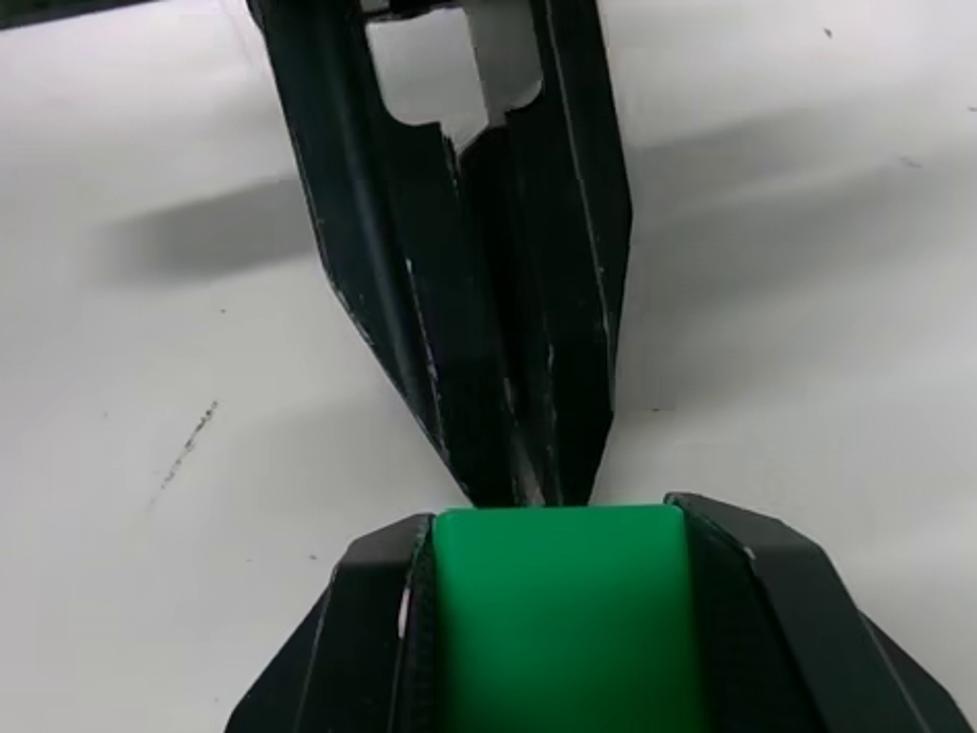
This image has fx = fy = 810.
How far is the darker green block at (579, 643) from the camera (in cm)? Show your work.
Actual size ≈ 2.6 cm
Edges: (443, 647), (695, 640)
Size in the image = sqrt((695 - 443)^2 + (647 - 640)^2) = 252 px
Depth = focal length * actual size / size in the image = 810 * 2.6 / 252 = 8.4 cm
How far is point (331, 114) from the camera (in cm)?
8.6
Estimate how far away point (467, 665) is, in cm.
8.2
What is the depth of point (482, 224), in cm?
9.3
